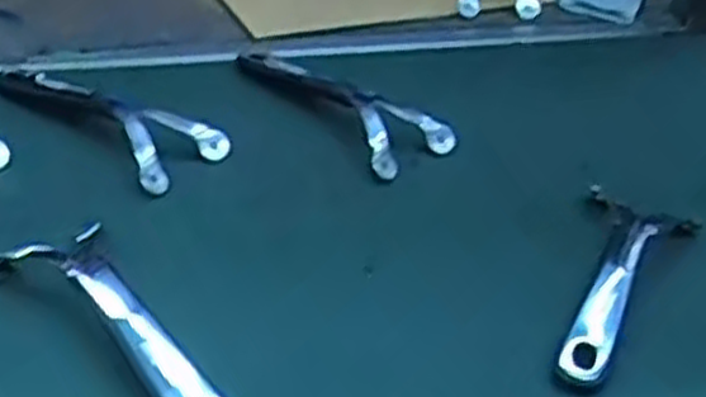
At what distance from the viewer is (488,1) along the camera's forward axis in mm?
1077

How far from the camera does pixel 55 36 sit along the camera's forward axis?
91.4cm

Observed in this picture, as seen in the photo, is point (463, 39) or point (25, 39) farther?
point (463, 39)

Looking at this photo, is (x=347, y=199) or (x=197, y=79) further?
(x=197, y=79)

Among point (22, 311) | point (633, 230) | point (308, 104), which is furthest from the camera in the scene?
point (308, 104)

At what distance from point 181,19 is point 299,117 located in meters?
0.229

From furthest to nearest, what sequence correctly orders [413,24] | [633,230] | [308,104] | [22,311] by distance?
[413,24]
[308,104]
[633,230]
[22,311]

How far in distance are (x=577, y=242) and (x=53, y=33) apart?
1.745 ft

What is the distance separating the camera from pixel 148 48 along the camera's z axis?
0.907 m

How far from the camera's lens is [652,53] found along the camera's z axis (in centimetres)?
108.3

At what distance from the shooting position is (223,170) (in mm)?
775

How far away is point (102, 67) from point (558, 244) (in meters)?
0.444

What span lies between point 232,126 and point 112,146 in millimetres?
112

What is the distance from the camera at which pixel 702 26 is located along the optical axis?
110.1 cm

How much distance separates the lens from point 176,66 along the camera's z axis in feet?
2.893

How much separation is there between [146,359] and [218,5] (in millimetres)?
536

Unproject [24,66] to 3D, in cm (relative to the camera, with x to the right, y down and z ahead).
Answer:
(-29.9, -12.0, 87.5)

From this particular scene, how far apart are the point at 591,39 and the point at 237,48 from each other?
40.6 centimetres

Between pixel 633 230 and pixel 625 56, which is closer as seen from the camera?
pixel 633 230

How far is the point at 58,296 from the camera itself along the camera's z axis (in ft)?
2.022

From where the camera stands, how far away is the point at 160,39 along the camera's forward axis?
0.930 m

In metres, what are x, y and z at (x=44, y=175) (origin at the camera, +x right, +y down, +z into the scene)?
(-0.231, -0.017, 0.720)

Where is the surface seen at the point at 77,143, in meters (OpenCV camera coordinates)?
(-0.212, -0.042, 0.741)
